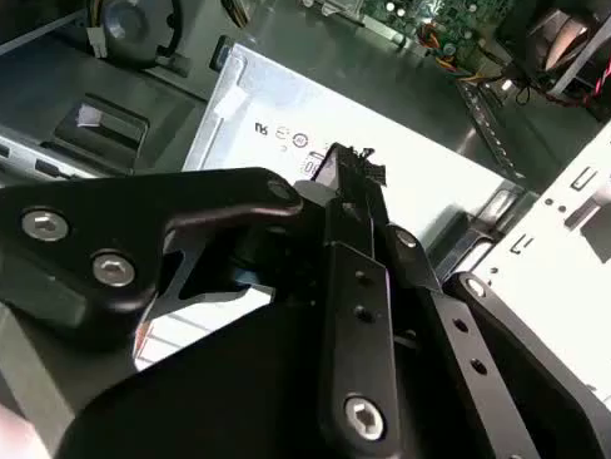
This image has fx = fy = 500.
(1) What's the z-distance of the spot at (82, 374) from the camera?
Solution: 6.8 centimetres
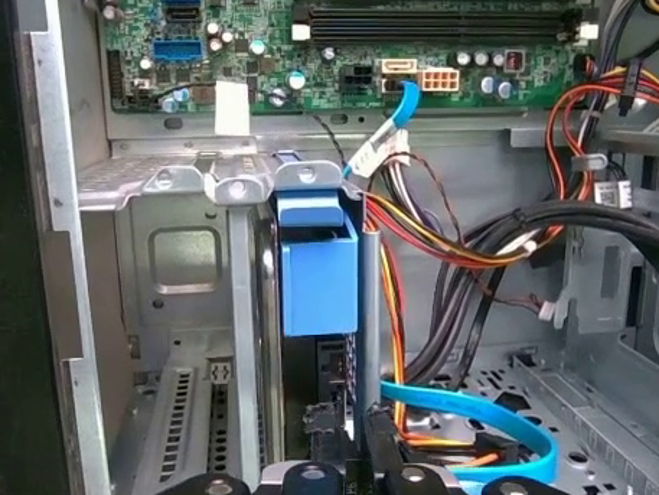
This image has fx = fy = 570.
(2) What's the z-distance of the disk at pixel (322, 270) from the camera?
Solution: 15.8 centimetres
